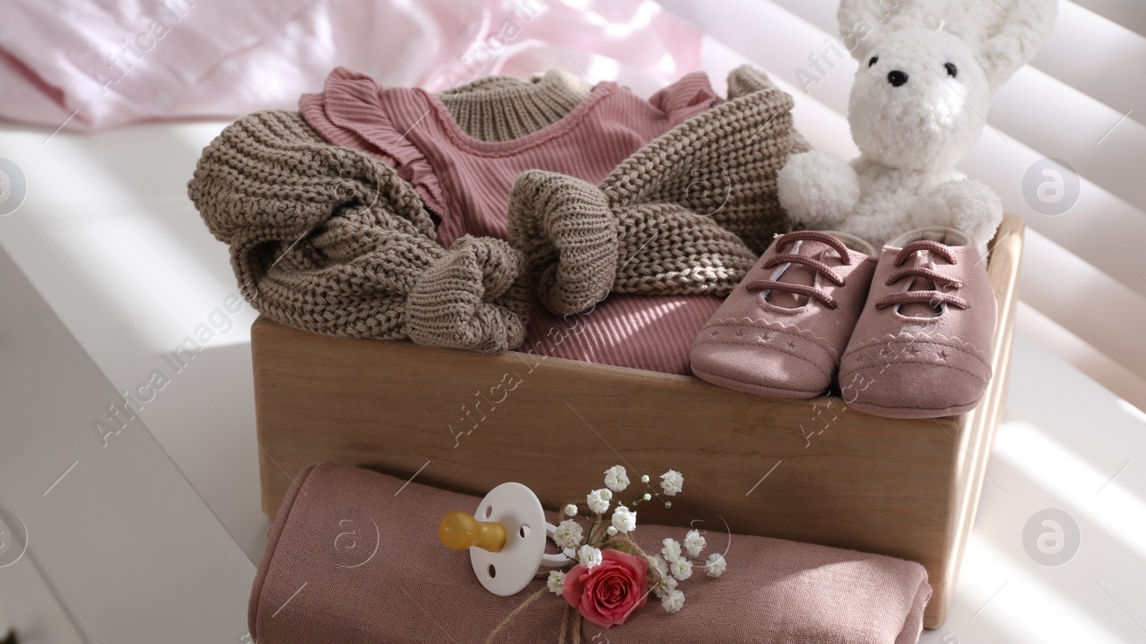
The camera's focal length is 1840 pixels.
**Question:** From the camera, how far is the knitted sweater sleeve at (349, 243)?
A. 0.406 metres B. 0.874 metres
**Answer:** B

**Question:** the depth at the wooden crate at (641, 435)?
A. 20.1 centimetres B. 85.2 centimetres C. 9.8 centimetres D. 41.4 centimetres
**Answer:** B

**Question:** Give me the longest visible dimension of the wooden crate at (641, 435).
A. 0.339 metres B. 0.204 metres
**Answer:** A

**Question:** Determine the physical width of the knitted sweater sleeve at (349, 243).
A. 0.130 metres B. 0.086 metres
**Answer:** B

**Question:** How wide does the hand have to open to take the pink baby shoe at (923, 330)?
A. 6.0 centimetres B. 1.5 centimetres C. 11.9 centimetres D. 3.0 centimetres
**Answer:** A

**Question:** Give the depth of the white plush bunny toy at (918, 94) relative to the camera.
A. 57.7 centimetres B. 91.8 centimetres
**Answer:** B

